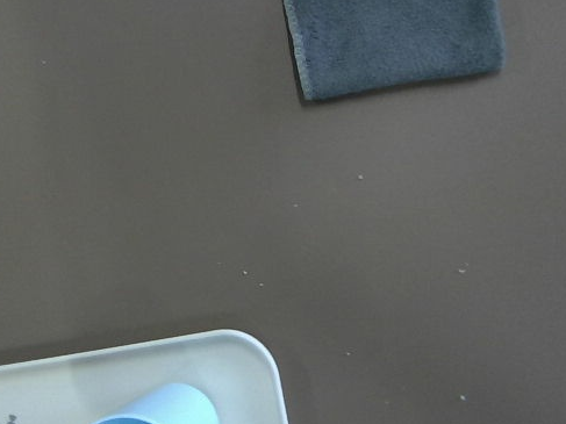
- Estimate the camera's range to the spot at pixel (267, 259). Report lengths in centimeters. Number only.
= 35
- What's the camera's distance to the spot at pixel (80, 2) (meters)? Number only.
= 0.36
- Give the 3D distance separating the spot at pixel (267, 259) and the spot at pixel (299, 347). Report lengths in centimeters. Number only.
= 6
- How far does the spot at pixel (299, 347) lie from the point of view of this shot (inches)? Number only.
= 14
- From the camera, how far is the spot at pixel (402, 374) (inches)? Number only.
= 13
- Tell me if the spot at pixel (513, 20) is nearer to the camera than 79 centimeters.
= Yes.
